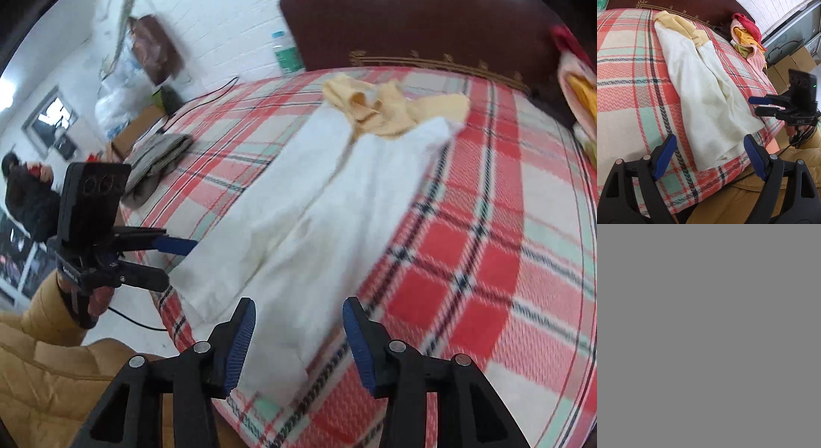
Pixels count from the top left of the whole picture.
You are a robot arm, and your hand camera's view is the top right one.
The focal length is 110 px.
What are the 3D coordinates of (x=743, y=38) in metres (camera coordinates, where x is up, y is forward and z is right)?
(0.386, 0.440, 0.182)

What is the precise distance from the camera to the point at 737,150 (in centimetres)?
15.6

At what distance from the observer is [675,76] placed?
5.87 inches

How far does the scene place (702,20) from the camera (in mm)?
405

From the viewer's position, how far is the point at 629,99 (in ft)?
0.322

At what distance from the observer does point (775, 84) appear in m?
1.170

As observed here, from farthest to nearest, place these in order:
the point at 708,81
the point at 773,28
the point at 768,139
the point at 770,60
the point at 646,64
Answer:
the point at 770,60 > the point at 773,28 > the point at 768,139 > the point at 708,81 > the point at 646,64

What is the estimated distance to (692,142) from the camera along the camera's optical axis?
0.123 meters

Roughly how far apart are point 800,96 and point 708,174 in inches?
9.02

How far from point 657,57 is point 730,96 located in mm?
155

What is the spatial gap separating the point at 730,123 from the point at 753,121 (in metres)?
0.086

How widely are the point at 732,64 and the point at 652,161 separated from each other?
35.7cm

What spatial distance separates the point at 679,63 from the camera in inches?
6.39

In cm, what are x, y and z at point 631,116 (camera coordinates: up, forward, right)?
(-0.5, 9.4, -8.5)

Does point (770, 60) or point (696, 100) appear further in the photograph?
point (770, 60)

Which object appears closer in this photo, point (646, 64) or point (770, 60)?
point (646, 64)

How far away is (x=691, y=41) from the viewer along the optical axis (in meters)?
0.208

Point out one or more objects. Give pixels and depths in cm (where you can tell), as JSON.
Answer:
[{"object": "plaid bed", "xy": [616, 96]}, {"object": "garment", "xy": [707, 96], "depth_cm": 16.8}, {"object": "headboard", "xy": [714, 10]}]
